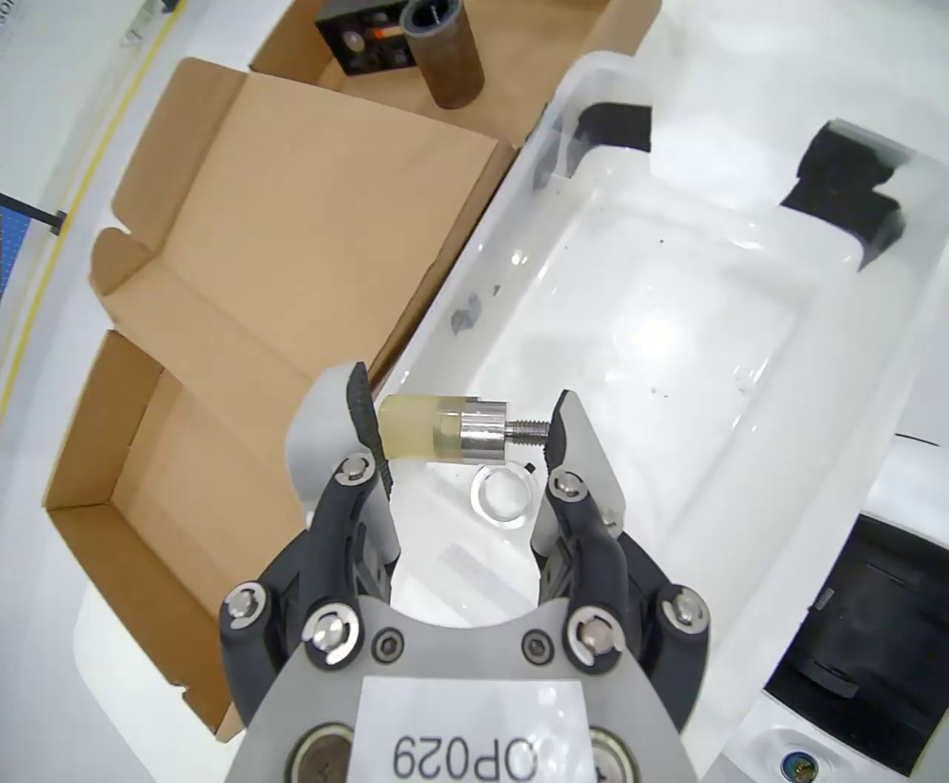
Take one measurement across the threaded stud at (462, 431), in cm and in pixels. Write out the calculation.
Physical span ≈ 2.5 cm
Opposite edges: (461, 463), (464, 396)
Span in pixels = √((464 - 461)² + (463 - 396)²) = 67 px
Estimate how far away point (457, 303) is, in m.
0.209
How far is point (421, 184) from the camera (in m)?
0.250
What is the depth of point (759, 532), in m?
0.220
